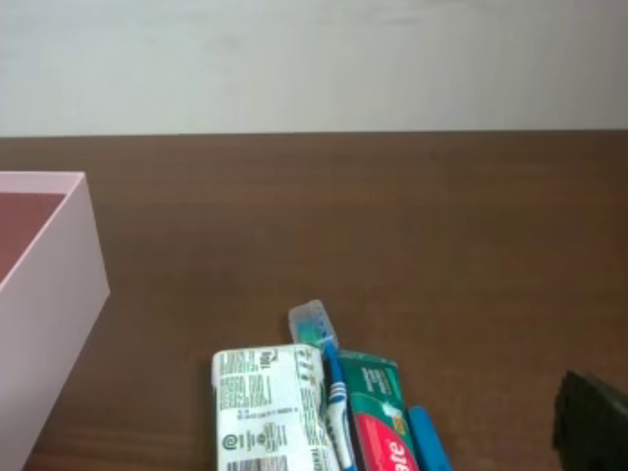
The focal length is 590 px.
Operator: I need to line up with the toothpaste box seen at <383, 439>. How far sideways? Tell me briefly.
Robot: That's 0.069 metres right.
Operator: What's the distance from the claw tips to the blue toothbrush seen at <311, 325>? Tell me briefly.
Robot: 0.259 metres away.
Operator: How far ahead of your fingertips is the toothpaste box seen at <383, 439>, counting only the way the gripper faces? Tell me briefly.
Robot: I'd say 0.127 metres.
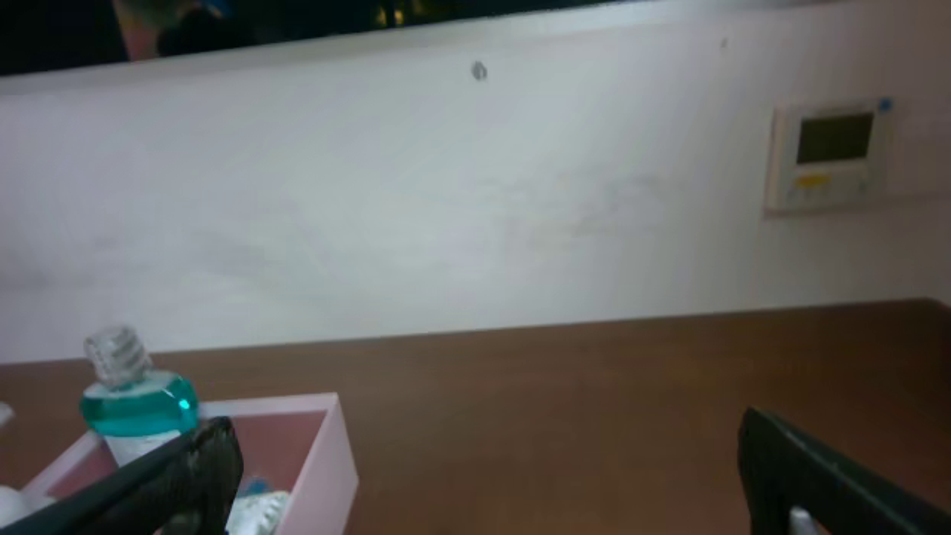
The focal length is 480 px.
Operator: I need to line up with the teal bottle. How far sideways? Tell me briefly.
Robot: That's 0.239 metres left.
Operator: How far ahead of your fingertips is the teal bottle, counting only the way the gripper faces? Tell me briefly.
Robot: I'd say 0.198 metres.
